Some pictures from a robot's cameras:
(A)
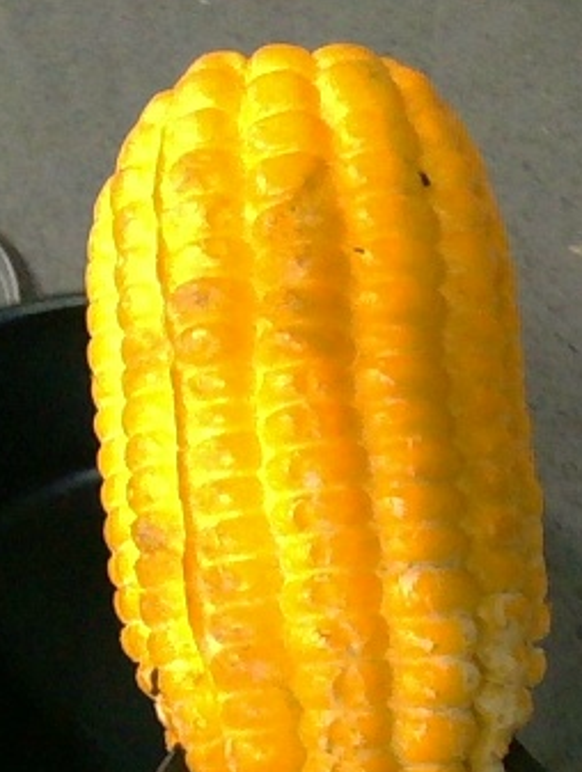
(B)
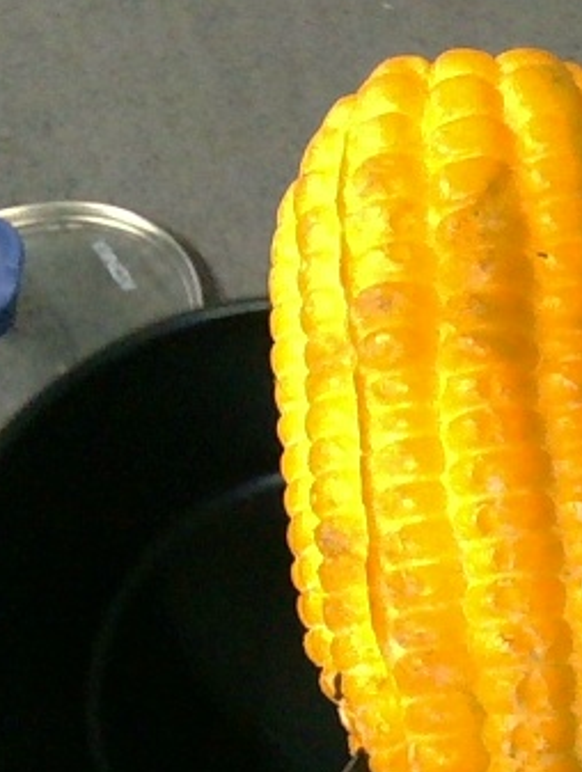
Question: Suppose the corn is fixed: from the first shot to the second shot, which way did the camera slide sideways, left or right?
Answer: left

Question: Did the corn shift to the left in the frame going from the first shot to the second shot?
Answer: no

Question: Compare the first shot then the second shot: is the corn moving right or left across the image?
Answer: right

